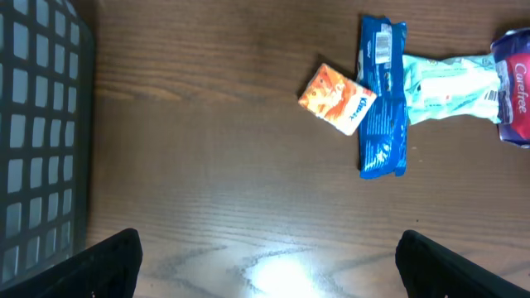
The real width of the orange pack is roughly 0.072 m.
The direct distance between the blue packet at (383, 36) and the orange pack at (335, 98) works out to 0.087 m.
